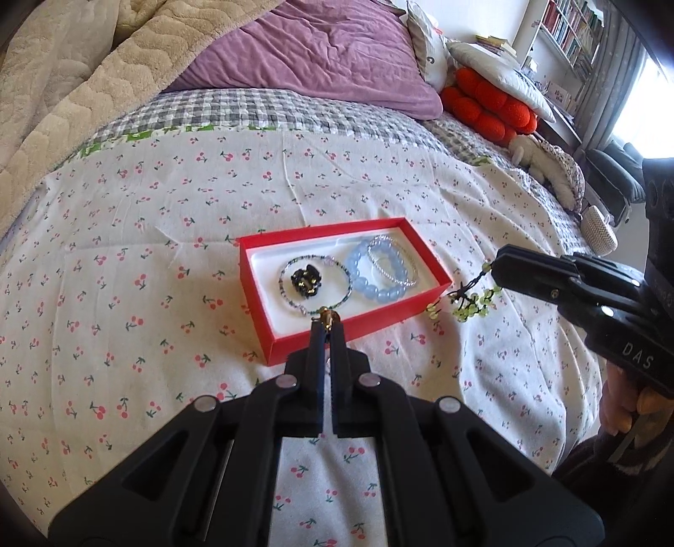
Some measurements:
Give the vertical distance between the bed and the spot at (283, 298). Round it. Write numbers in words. Three centimetres.
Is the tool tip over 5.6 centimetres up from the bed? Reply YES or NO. YES.
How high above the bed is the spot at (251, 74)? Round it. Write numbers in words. Five centimetres.
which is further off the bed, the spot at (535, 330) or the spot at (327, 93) The spot at (327, 93).
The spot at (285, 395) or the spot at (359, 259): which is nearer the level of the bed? The spot at (359, 259).
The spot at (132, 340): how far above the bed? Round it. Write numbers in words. Zero centimetres.
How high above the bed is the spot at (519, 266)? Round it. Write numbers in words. Fifteen centimetres.
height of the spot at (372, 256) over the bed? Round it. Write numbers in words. Three centimetres.
